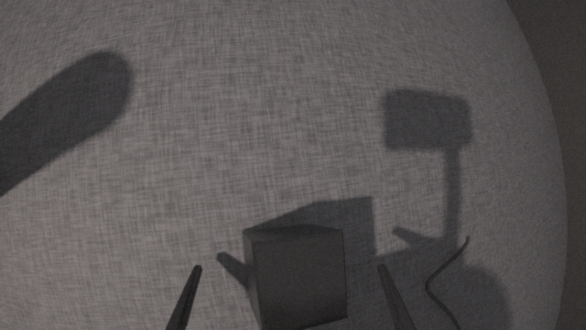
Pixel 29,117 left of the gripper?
yes

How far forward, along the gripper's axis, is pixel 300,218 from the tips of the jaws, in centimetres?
3.7 centimetres

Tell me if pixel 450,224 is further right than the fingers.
yes

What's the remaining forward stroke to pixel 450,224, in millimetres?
58 millimetres

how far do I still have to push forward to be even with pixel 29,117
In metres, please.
0.030 metres

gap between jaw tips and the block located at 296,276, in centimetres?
2.0 centimetres

